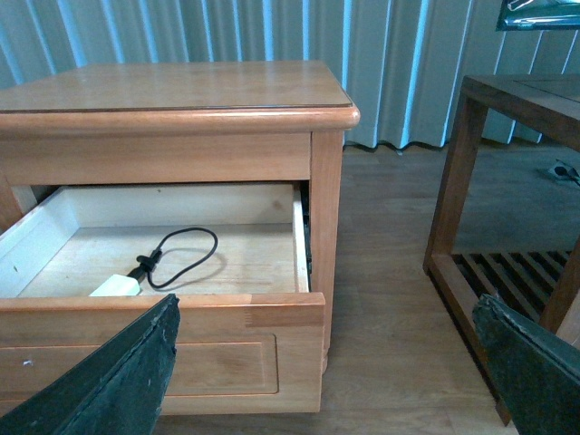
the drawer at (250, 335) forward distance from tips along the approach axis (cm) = 12.5
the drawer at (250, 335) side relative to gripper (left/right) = left
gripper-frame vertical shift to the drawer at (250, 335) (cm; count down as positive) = 15.1
